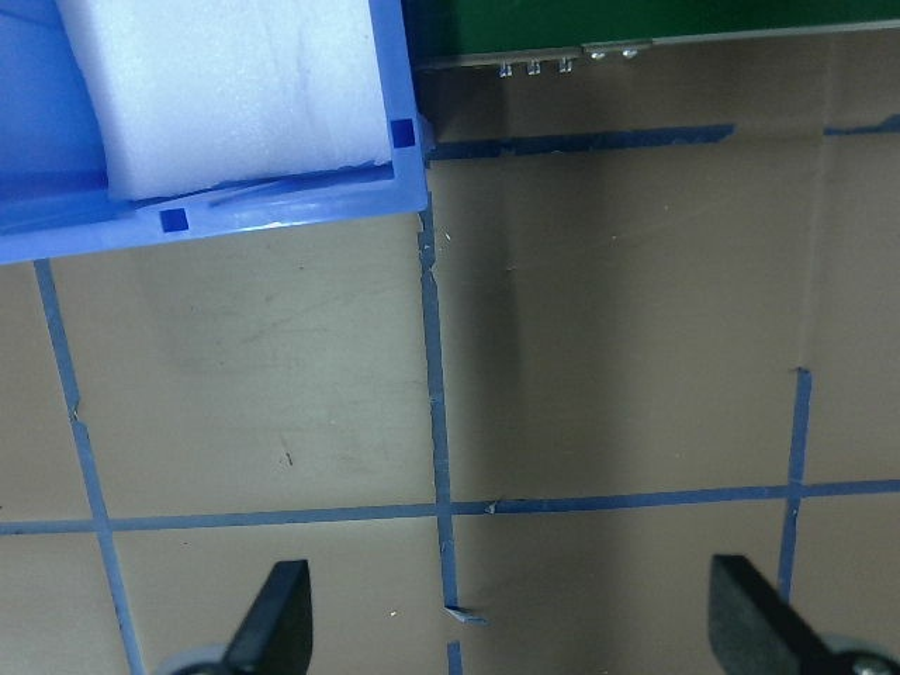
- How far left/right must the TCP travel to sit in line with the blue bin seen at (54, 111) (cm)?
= left 21.6
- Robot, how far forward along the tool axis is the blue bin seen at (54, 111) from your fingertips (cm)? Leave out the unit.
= 18.5
